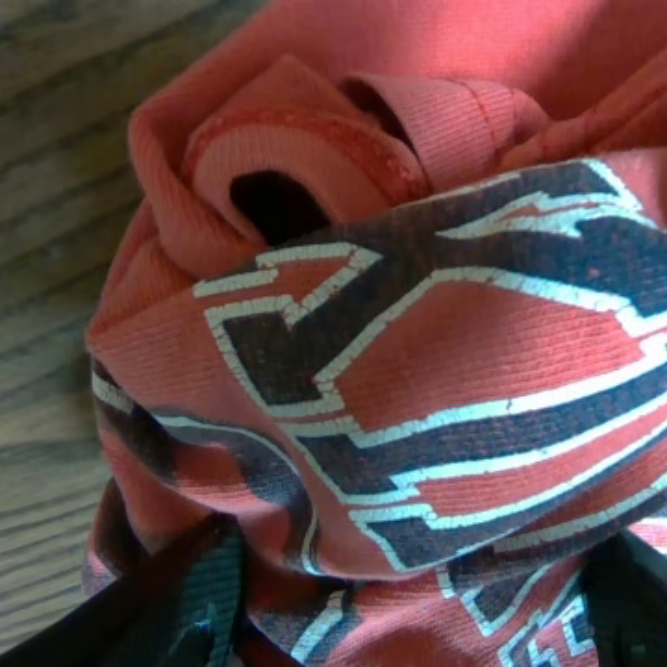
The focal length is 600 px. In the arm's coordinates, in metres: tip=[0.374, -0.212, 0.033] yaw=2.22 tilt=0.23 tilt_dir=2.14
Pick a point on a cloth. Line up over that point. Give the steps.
Cloth: at (556, 284)
Spot straight below the gripper: (415, 547)
Gap right in the image ~ 0.012 m
Gap up in the image ~ 0.050 m
Image right, in the arm's axes = (cos(yaw), sin(yaw)) = (cos(2.22), sin(2.22)) = (-0.605, 0.797)
Image up, in the arm's axes = (-sin(yaw), cos(yaw)) = (-0.797, -0.605)
Move = gap right * image right + gap up * image up = 0.012 * (-0.605, 0.797) + 0.050 * (-0.797, -0.605) = (-0.047, -0.021) m
New position = tip + move = (0.374, -0.212) + (-0.047, -0.021) = (0.327, -0.233) m
Distance to move = sqrt((-0.047)**2 + (-0.021)**2) = 0.051 m
Lined up before the move (within 0.02 m)? 0.051 >= 0.02, so no
